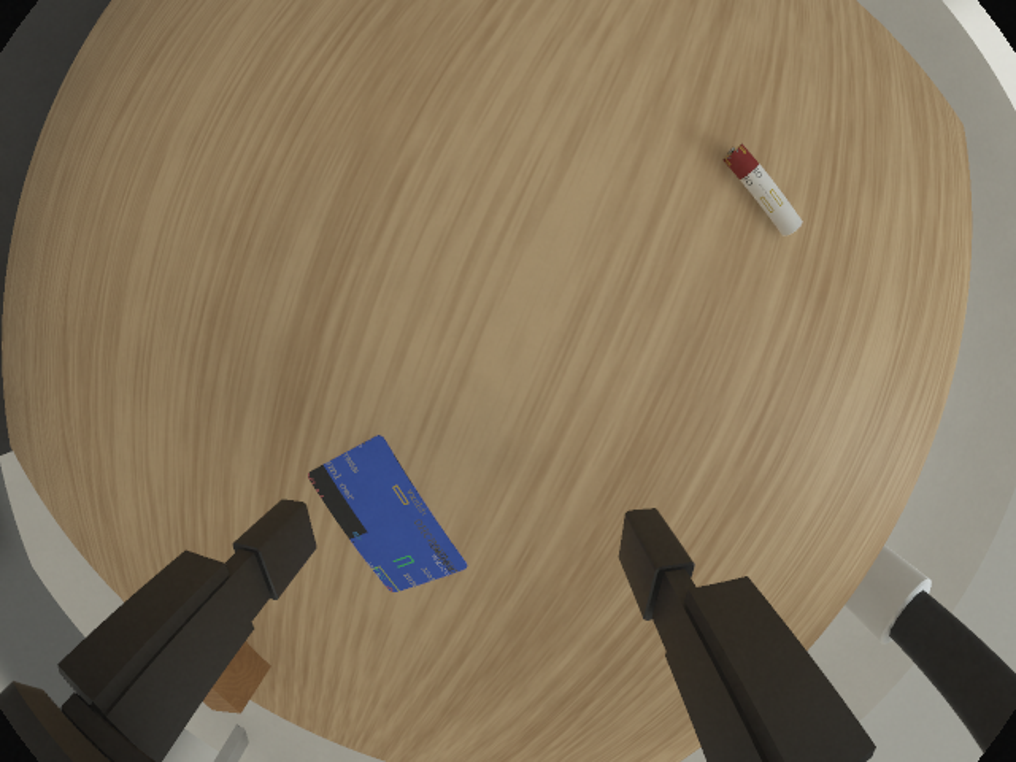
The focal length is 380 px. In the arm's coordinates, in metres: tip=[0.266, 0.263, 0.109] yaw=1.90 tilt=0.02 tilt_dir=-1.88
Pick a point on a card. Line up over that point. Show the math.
Card: pixel (386, 516)
Going straight down, the gripper lands at: (479, 457)
Error right in the picture ≈ -0.050 m
Error up in the picture ≈ -0.035 m
Picture right, in the arm's axes = (cos(yaw), sin(yaw)) = (cos(1.90), sin(1.90)) = (-0.323, 0.946)
Picture up, in the arm's axes = (-sin(yaw), cos(yaw)) = (-0.946, -0.323)
Move = error right · picture right + error up · picture up = -0.050 · (-0.323, 0.946) + (-0.035) · (-0.946, -0.323) = (0.049, -0.036) m
Target = tip + move = (0.266, 0.263) + (0.049, -0.036) = (0.315, 0.227) m
Distance to move = √(0.049² + (-0.036)²) = 0.061 m
Lined up to begin with (within 0.02 m)? 0.061 ≥ 0.02, so no
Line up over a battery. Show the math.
Battery: pixel (762, 189)
Going straight down, the gripper lands at: (479, 457)
Error right in the picture ≈ 0.137 m
Error up in the picture ≈ 0.133 m
Picture right, in the arm's axes = (cos(yaw), sin(yaw)) = (cos(1.90), sin(1.90)) = (-0.323, 0.946)
Picture up, in the arm's axes = (-sin(yaw), cos(yaw)) = (-0.946, -0.323)
Move = error right · picture right + error up · picture up = 0.137 · (-0.323, 0.946) + 0.133 · (-0.946, -0.323) = (-0.170, 0.087) m
Target = tip + move = (0.266, 0.263) + (-0.170, 0.087) = (0.096, 0.350) m
Distance to move = √((-0.170)² + 0.087²) = 0.191 m
Lined up to begin with (within 0.02 m)? 0.191 ≥ 0.02, so no
